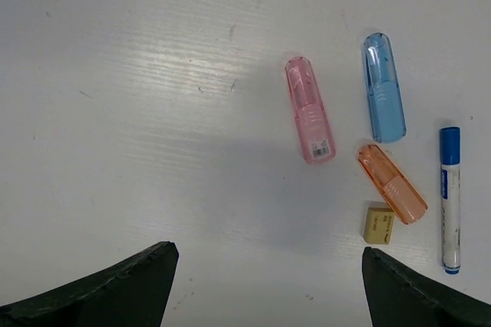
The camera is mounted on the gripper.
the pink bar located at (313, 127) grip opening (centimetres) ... 2.4
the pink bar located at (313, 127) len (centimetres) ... 8.4
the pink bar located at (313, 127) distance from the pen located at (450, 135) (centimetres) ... 11.9
